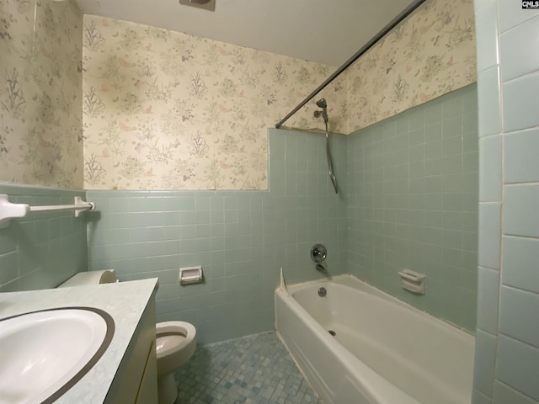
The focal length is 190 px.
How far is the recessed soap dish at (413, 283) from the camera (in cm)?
121.6
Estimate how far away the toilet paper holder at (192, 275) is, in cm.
133.3
